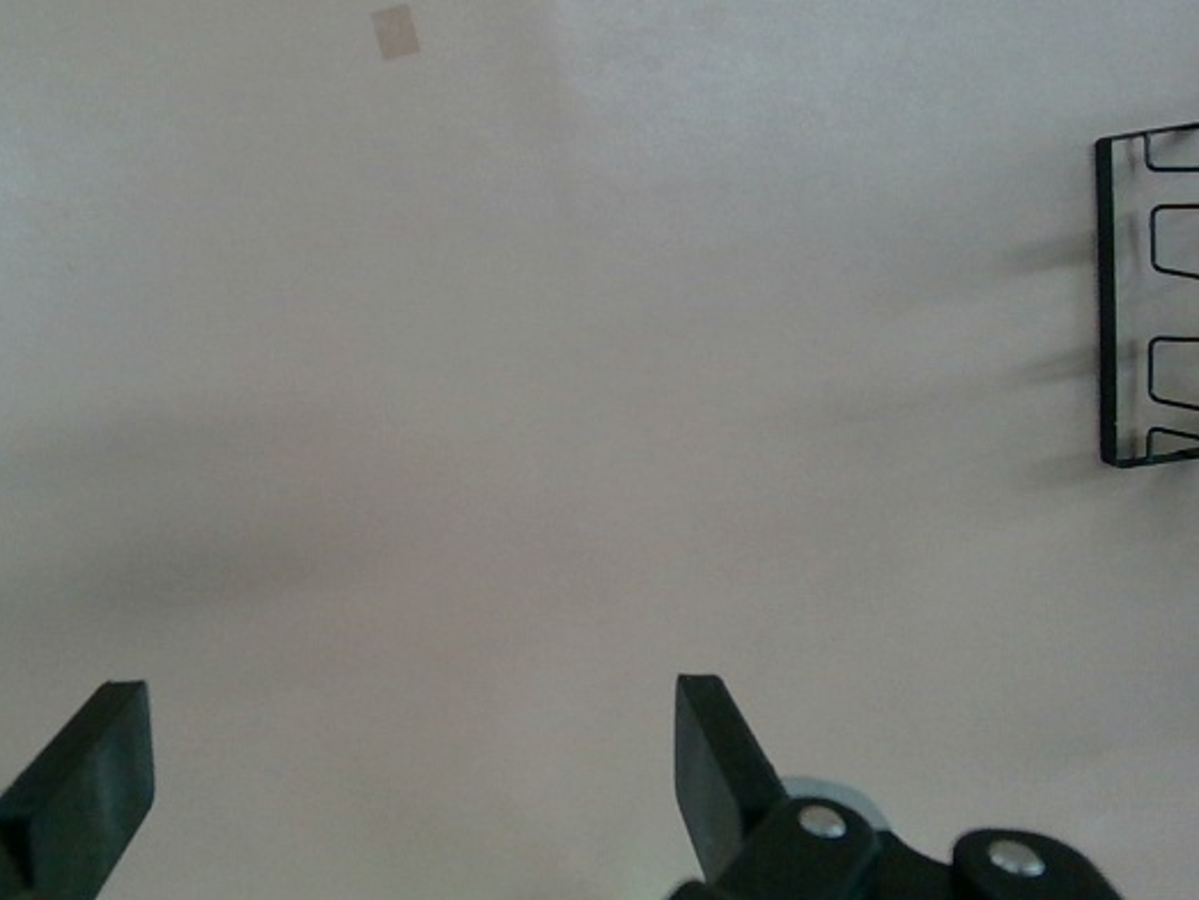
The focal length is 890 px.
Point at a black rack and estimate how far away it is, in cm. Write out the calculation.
Position in the image: (1147, 171)
Edges: (1148, 129), (1148, 464)
Apparent size = 464 - 129 = 335 px
Physical size ≈ 23.0 cm
Distance from the camera = focal length · physical size / apparent size = 890 · 23.0 / 335 = 61.1 cm
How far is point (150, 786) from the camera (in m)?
0.155
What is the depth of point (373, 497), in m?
0.597
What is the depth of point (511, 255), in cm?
57.6
